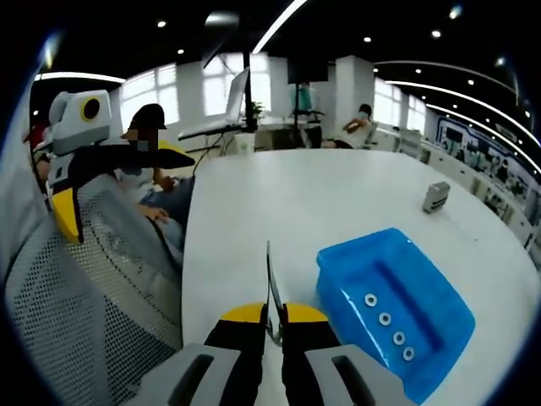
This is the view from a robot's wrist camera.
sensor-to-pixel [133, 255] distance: 14.6 cm
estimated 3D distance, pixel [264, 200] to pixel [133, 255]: 25.1 cm
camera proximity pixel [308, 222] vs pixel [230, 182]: Pixel [308, 222]
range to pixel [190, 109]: 307.9 cm
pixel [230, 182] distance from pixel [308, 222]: 23.3 cm
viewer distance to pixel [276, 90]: 340.2 cm
